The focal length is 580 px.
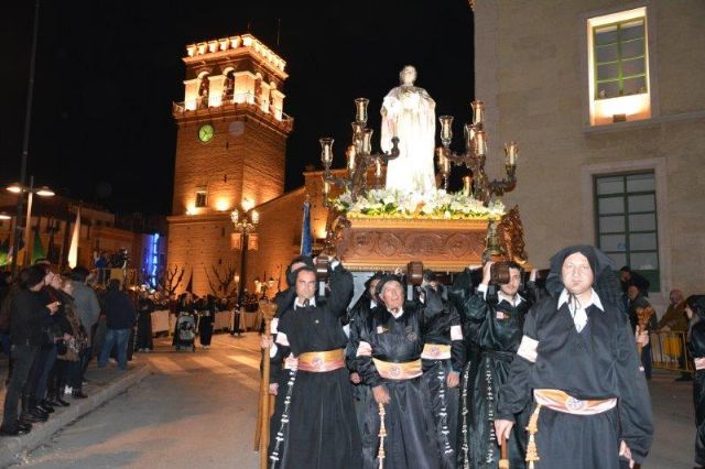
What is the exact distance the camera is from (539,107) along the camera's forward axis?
14.1 metres

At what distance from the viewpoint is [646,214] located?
13180 millimetres

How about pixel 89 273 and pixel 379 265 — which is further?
pixel 89 273

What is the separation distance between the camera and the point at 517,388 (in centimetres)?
350

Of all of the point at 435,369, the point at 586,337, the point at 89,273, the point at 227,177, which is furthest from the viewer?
the point at 227,177

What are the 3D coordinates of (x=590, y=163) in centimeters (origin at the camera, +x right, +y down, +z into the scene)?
(559, -167, 1351)

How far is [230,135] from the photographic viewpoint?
49.2 metres

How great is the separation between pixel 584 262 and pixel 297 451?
9.26ft

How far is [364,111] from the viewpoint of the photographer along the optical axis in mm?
7629

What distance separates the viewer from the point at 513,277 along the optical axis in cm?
529

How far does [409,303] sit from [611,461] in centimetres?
241

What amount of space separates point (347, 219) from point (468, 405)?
8.32 feet

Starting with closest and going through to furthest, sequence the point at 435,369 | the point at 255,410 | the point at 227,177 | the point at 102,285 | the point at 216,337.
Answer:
1. the point at 435,369
2. the point at 255,410
3. the point at 102,285
4. the point at 216,337
5. the point at 227,177

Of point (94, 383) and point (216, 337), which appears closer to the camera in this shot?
point (94, 383)

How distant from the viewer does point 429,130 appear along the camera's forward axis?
795 centimetres

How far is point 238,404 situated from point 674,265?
9.64 metres

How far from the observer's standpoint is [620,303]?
11.3 ft

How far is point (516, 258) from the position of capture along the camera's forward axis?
281 inches

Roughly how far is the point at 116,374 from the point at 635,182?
12250 millimetres

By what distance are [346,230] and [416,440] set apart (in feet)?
8.75

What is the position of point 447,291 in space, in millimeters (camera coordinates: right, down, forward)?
(934, 556, 5645)

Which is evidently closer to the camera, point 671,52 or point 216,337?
point 671,52

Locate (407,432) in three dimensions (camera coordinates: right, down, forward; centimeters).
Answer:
(47, 170, 495)
